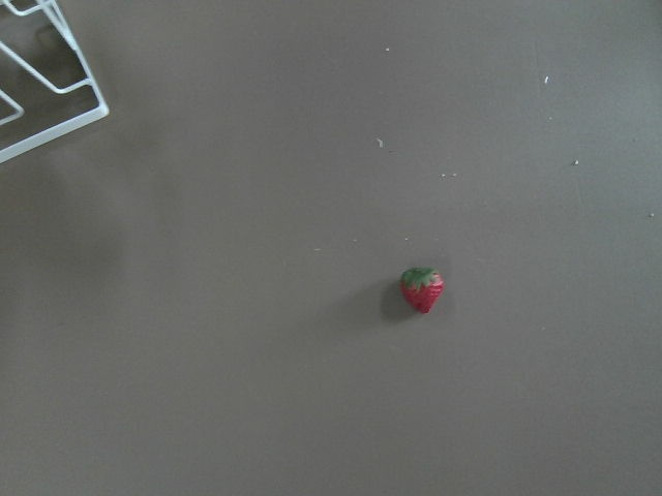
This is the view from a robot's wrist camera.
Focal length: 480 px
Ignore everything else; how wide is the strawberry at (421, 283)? 3.2 centimetres
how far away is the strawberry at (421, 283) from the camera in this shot 36.5 centimetres
